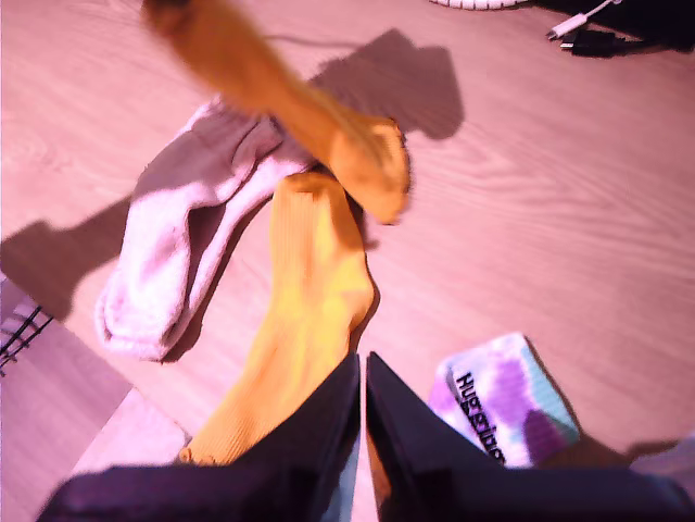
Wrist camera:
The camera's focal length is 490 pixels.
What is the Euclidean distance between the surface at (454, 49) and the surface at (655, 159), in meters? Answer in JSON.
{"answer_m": 0.184}
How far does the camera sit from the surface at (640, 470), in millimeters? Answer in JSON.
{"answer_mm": 250}
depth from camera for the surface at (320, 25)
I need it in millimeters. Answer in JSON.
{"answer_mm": 468}
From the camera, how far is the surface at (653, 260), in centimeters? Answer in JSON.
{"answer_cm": 32.0}
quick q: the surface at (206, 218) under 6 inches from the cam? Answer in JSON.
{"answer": false}
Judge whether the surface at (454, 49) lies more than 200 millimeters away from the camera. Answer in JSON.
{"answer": true}
